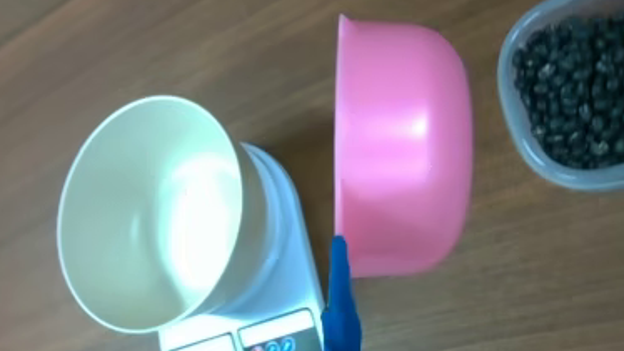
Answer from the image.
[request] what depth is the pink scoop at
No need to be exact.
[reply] 12 cm
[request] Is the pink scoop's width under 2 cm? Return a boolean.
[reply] false
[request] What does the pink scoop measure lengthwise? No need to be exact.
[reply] 6 cm
